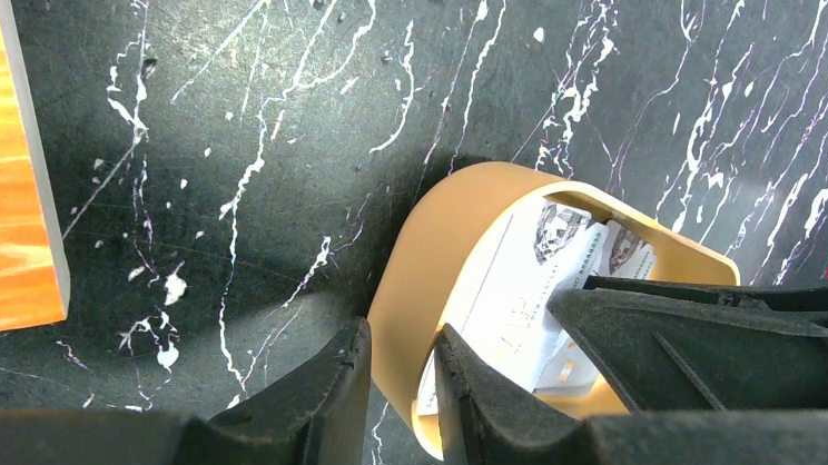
[request] How big is the gap between the gripper tips and the orange booklet in metres? Digits only.
[reply] 0.097
